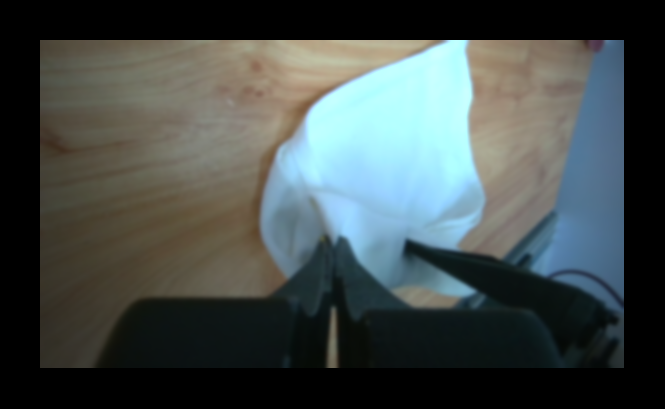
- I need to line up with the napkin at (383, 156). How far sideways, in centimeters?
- Best guess: 3.3cm right.
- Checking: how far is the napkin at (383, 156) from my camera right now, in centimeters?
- Maybe 20.4cm.
